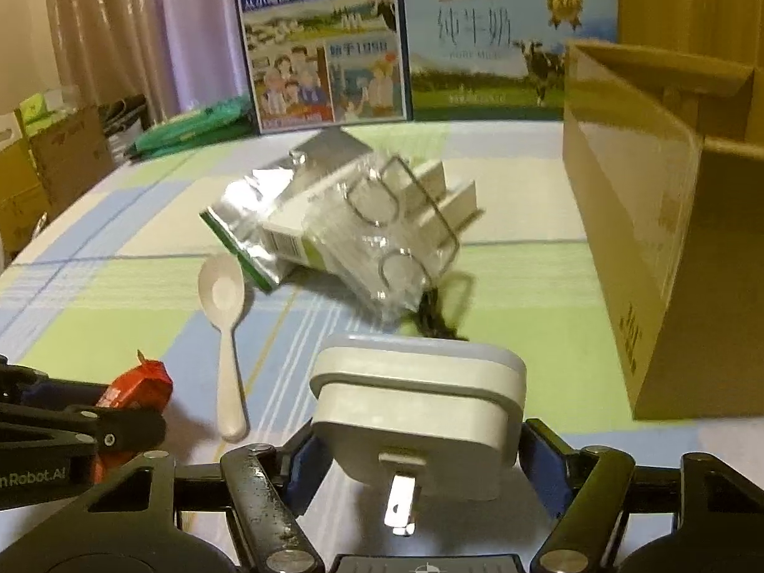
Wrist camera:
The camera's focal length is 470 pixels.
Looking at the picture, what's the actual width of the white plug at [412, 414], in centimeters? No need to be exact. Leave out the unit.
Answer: 5
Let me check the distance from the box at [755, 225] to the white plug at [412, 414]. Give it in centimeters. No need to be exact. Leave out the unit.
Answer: 13
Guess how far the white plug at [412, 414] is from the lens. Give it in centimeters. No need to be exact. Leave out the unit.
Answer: 11
